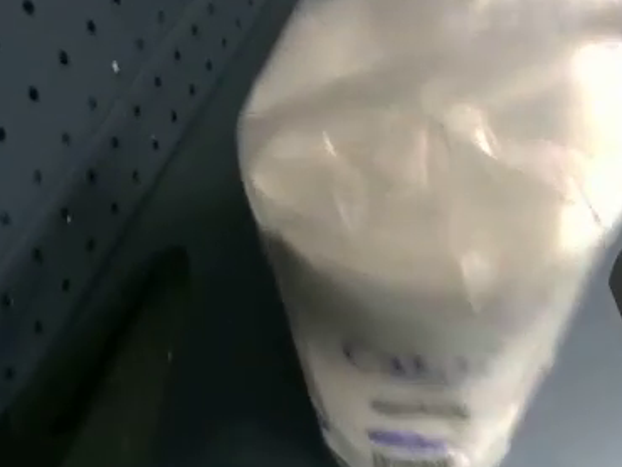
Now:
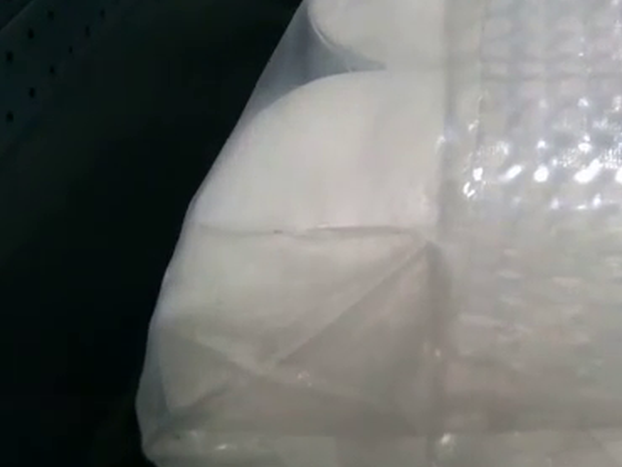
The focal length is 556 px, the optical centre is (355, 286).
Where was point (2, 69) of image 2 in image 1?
[197, 55]
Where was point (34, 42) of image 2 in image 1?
[221, 28]
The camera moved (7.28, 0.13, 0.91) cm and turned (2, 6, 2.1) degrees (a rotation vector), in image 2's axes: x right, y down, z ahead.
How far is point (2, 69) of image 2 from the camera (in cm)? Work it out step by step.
In image 1: (197, 55)
Lens distortion: small
With the camera's turn undone = (197, 55) rotated by (-2, -6, -2.1) degrees = (126, 77)
Parallax in x = 126 - 2 = 124 px
Pixels from centre = 126 - 355 = -229 px
Depth = (focal length * move right - pixels from centre * move ahead) / parallax = (556 * 7.28 - (-229) * 0.91) / 124 = (4047.68 - (-208.39)) / 124 = 4256.07 / 124 = 34.3 cm
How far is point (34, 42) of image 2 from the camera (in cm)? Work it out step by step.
In image 1: (221, 28)
Lens distortion: small
With the camera's turn undone = (221, 28) rotated by (-2, -6, -2.1) degrees = (151, 50)
Parallax in x = 151 - 34 = 117 px
Pixels from centre = 151 - 355 = -204 px
Depth = (focal length * move right - pixels from centre * move ahead) / parallax = (556 * 7.28 - (-204) * 0.91) / 117 = (4047.68 - (-185.64)) / 117 = 4233.32 / 117 = 36.2 cm
